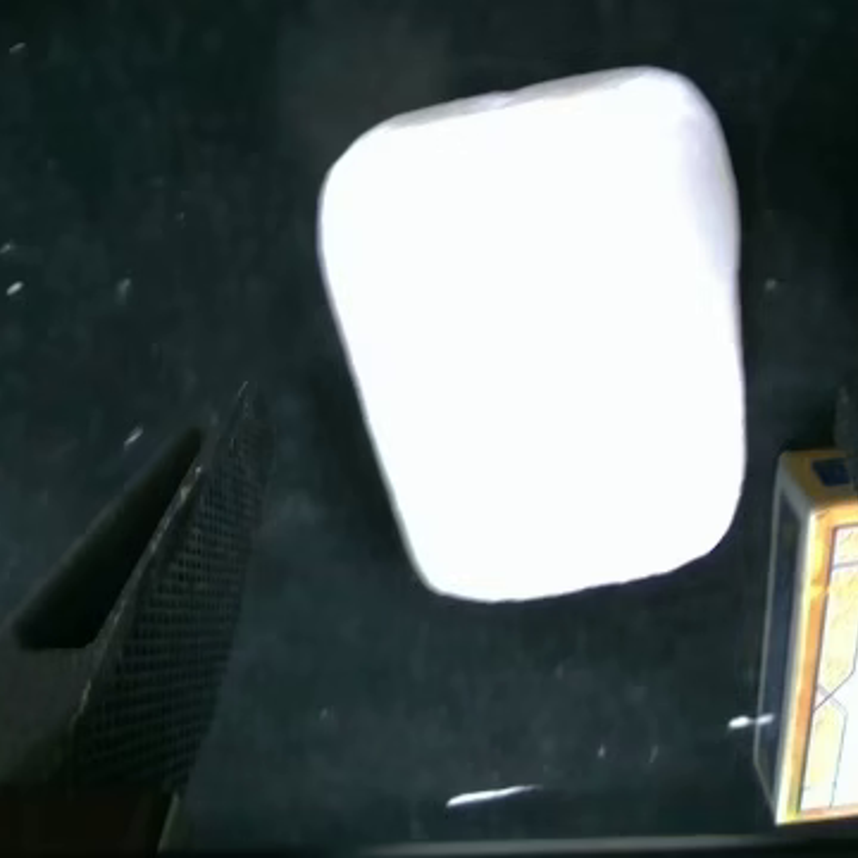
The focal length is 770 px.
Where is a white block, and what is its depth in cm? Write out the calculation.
Position in the image: (537, 332)
Endpoints: (353, 380), (740, 300)
Span in the image = sqrt((740 - 353)^2 + (380 - 300)^2) = 395 px
Actual span ≈ 5.9 cm
Distance = focal length * actual span / span in the image = 770 * 5.9 / 395 = 11.5 cm
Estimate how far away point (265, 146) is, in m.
0.115
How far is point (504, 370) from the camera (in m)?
0.116
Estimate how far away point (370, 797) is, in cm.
19.0
